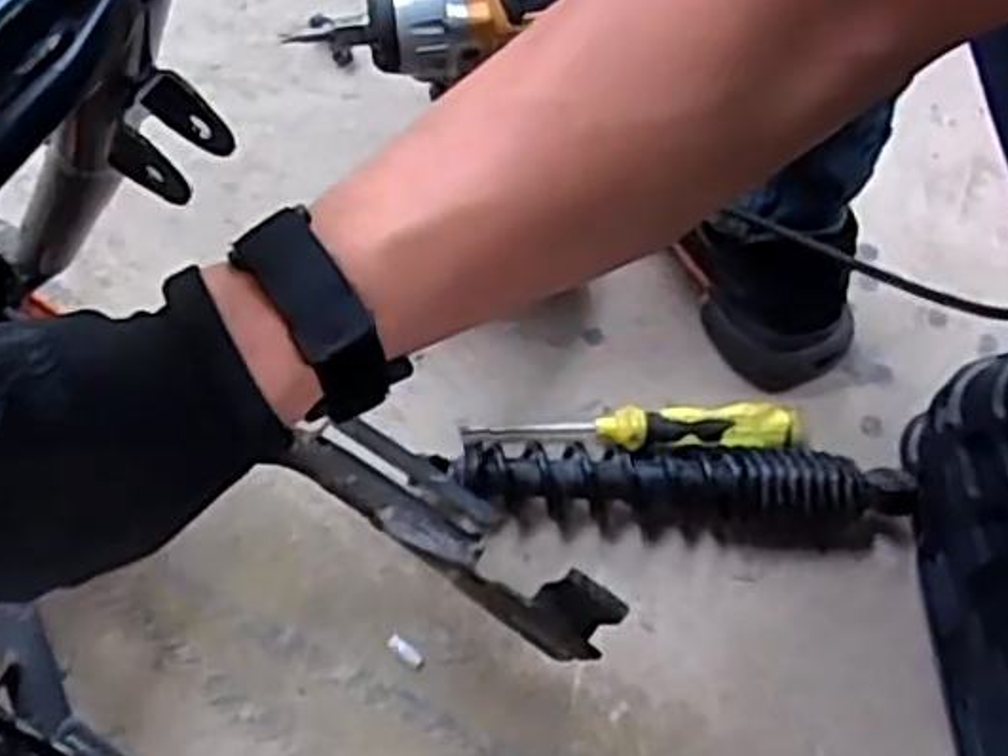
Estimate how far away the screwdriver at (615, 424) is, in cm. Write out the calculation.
Edge pixels: (462, 432), (803, 426)
Real span across the view: about 20.8 cm
Span in the image = sqrt((803 - 462)^2 + (432 - 426)^2) = 341 px
Focal length: about 1110 px
Depth = focal length * real span / span in the image = 1110 * 20.8 / 341 = 67.7 cm
